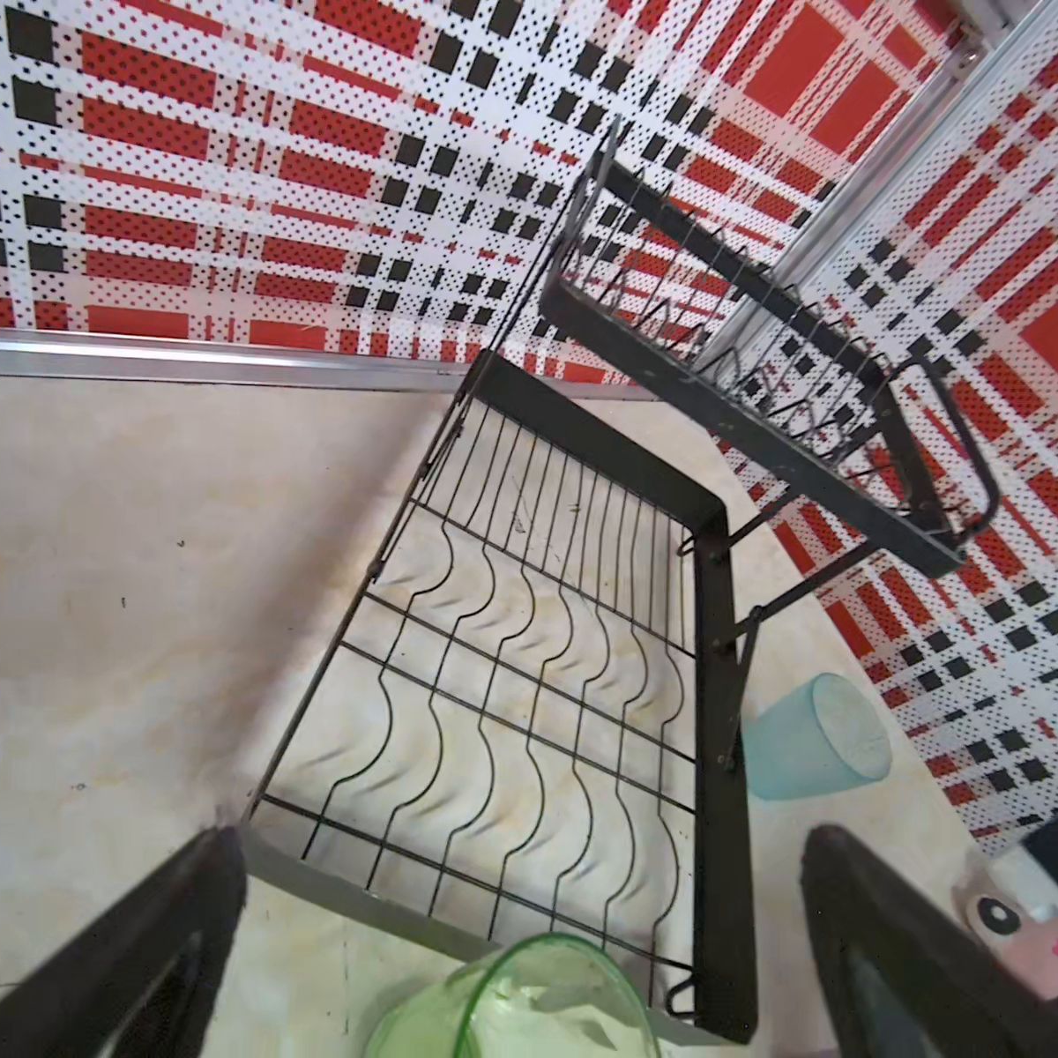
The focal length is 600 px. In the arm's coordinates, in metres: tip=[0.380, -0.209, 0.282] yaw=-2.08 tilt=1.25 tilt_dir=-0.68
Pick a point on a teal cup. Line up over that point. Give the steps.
Teal cup: at (811, 741)
Spot straight below the gripper: (246, 1027)
Offset right in the image ~ 0.332 m
Offset up in the image ~ 0.153 m
Image right, in the arm's axes = (cos(yaw), sin(yaw)) = (cos(-2.08), sin(-2.08)) = (-0.487, -0.873)
Image up, in the arm's axes = (-sin(yaw), cos(yaw)) = (0.873, -0.487)
Move = offset right * image right + offset up * image up = 0.332 * (-0.487, -0.873) + 0.153 * (0.873, -0.487) = (-0.028, -0.364) m
Goal = tip + move = (0.380, -0.209) + (-0.028, -0.364) = (0.352, -0.573) m
Length of the move = sqrt((-0.028)**2 + (-0.364)**2) = 0.365 m
Lined up before moving (within 0.02 m)? 0.365 >= 0.02, so no
